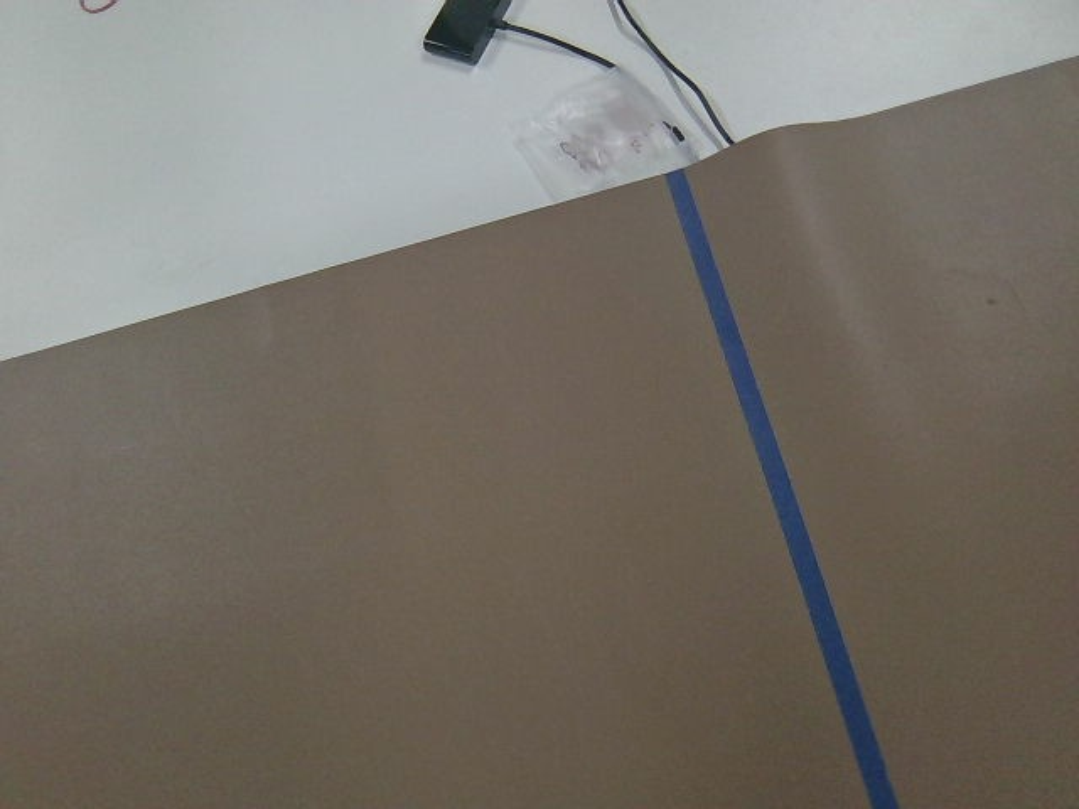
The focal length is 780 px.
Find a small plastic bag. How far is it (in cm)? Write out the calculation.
Location: (604, 135)
Endpoints: (543, 183), (662, 106)
Apparent span = √((662 - 543)² + (183 - 106)²) = 142 px
Real span ≈ 10.0 cm
Depth = focal length × real span / apparent span = 780 × 10.0 / 142 = 54.9 cm
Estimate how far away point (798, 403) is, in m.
0.369
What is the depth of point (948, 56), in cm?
52.7
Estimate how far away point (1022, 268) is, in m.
0.371
